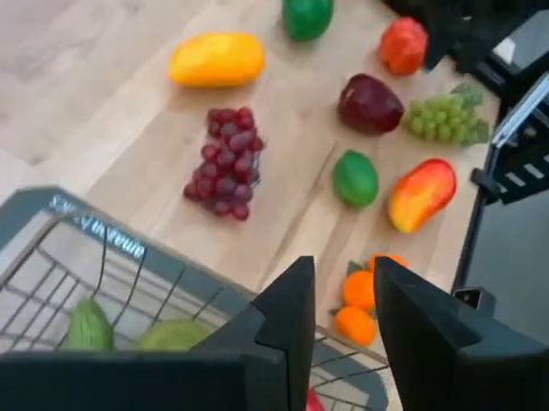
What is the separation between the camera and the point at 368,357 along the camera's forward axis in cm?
40.0

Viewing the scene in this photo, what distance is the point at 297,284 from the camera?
82 millimetres

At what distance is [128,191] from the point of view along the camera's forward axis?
1.241ft

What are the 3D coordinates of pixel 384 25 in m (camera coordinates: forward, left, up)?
(0.588, -0.180, 0.293)

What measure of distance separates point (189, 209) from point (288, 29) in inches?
10.99

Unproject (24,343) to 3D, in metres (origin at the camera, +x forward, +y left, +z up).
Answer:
(0.314, 0.199, -0.110)

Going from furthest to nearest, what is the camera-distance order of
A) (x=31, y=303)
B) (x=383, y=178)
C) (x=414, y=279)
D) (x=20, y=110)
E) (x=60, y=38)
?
1. (x=383, y=178)
2. (x=60, y=38)
3. (x=20, y=110)
4. (x=31, y=303)
5. (x=414, y=279)

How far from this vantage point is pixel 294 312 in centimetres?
6.9

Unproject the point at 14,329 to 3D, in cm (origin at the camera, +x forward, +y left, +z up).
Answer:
(31.5, 20.7, -9.9)

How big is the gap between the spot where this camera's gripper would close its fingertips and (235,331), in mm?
53

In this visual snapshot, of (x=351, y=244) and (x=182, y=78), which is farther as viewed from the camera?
(x=351, y=244)

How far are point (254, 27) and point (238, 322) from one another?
50.1 centimetres

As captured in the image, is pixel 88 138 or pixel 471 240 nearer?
pixel 88 138

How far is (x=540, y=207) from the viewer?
1.759 m

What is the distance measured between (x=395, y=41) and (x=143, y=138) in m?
0.373

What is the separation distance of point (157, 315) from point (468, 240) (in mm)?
416

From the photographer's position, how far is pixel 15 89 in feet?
1.236

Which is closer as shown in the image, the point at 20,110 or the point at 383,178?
the point at 20,110

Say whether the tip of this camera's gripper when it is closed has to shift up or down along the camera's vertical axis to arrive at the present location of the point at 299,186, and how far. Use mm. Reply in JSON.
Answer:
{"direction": "up", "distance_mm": 43}

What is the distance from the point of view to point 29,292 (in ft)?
1.069

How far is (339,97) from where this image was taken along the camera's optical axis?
0.506 m

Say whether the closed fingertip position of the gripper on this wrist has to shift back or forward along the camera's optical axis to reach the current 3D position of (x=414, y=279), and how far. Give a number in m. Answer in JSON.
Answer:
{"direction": "back", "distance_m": 0.024}

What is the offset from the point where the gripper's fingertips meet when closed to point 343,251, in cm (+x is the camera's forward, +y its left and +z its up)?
(32.5, -6.1, -3.5)

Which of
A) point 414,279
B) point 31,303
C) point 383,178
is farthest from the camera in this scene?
point 383,178

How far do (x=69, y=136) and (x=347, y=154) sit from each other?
292 millimetres

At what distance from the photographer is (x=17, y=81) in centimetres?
38.0

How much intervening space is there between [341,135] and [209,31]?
0.210 metres
